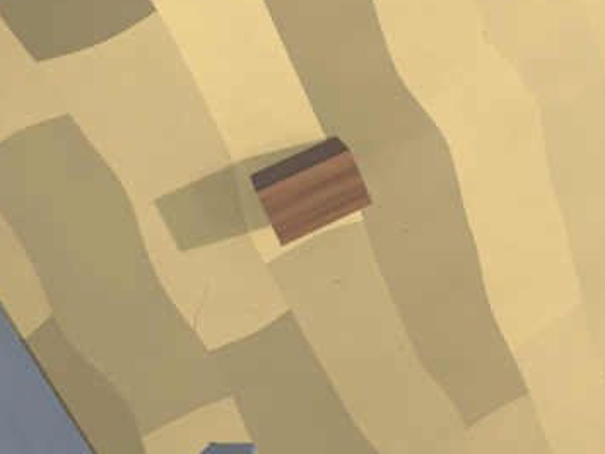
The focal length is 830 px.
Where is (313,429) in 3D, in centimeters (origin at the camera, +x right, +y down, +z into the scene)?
(0.5, 7.6, 32.0)

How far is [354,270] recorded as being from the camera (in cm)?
30.3

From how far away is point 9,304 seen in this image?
0.288 meters

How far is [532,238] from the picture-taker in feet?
1.019

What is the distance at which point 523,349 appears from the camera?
1.064ft

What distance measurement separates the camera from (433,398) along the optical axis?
1.064 ft

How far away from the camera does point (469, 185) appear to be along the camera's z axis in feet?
0.984

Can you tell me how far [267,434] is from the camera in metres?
0.317

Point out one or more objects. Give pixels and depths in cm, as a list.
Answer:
- block [310,190]: 26.8 cm

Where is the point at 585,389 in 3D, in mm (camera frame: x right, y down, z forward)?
(116, 67, 335)

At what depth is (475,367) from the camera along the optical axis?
1.061 feet
